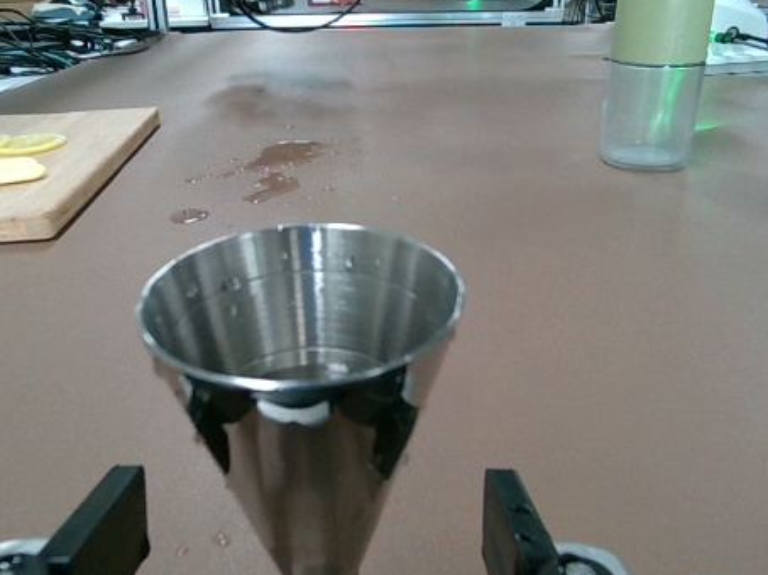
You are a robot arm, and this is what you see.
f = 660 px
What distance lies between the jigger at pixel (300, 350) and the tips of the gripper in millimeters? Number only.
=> 67
